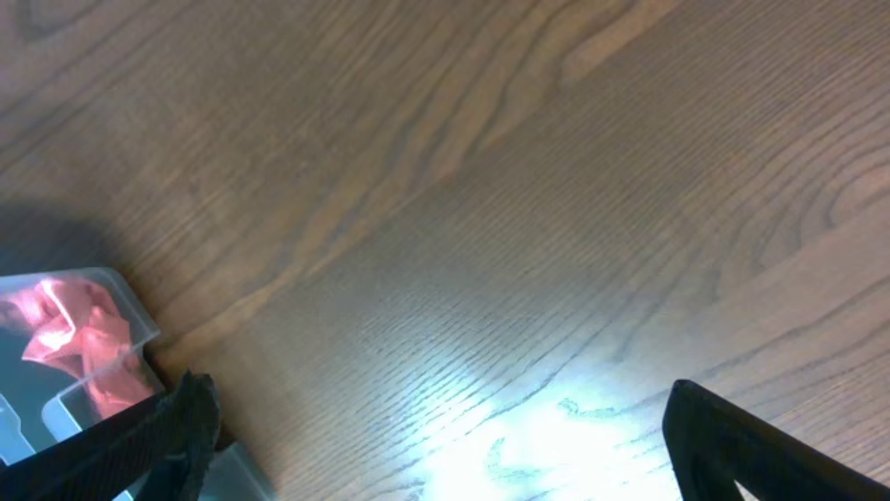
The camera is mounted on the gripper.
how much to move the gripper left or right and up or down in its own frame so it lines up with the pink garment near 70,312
left: 238 mm / down: 84 mm
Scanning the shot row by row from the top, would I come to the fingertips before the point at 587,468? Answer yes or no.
yes
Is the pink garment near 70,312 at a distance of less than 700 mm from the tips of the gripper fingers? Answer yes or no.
yes
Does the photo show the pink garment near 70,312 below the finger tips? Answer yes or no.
no
